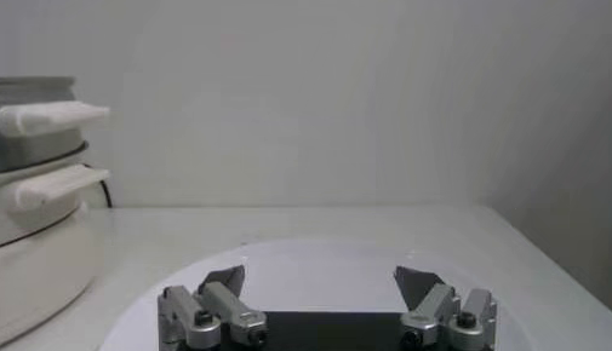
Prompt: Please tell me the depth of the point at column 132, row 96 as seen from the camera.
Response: 65.0 centimetres

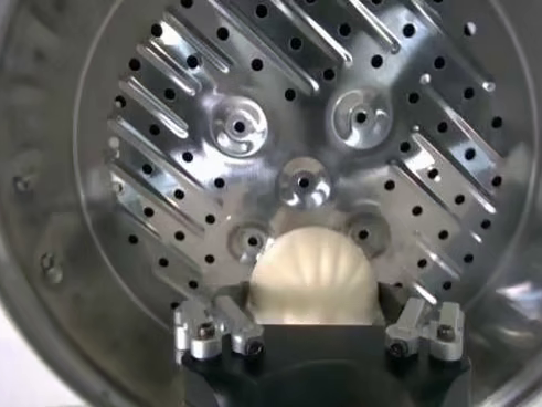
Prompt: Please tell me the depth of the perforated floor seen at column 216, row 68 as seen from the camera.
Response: 21.0 centimetres

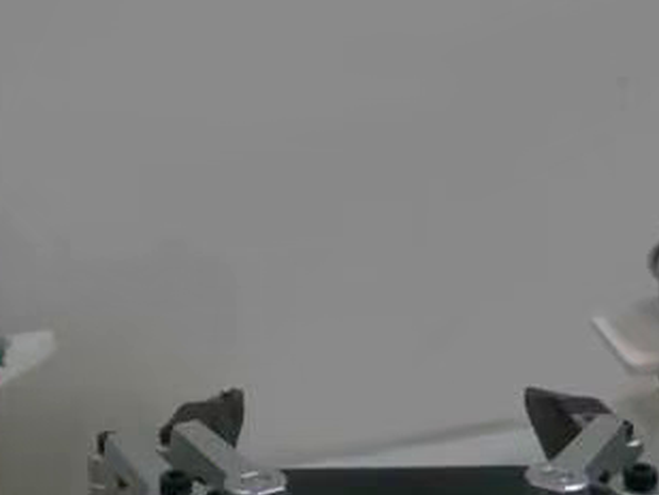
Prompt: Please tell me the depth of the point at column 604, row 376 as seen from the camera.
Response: 71.7 centimetres

